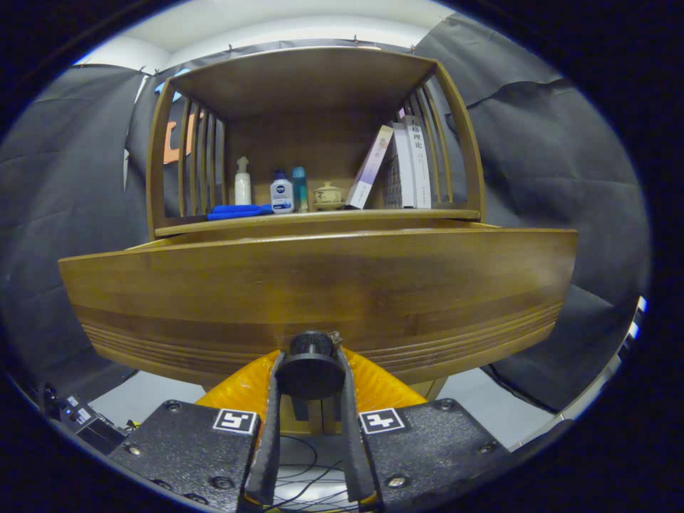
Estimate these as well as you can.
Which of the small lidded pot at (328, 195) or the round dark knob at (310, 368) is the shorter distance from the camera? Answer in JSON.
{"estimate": "round dark knob"}

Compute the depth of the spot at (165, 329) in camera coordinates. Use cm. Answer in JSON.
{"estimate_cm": 12.8}

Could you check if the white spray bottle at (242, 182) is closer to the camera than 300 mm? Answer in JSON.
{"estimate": false}

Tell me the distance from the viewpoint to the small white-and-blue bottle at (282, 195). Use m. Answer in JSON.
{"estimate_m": 0.576}

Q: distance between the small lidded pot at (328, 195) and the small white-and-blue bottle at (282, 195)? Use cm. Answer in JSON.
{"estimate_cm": 12.6}

